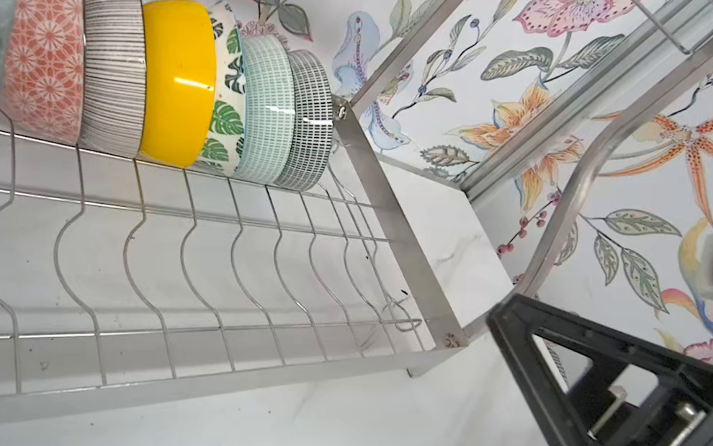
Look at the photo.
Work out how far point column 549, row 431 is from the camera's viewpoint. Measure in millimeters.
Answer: 191mm
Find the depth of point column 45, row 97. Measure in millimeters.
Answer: 240mm
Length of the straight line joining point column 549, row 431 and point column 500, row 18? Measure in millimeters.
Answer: 551mm
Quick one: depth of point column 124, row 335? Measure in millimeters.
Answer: 289mm
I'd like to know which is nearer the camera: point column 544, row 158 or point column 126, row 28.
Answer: Point column 126, row 28
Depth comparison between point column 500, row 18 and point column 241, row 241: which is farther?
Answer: Point column 500, row 18
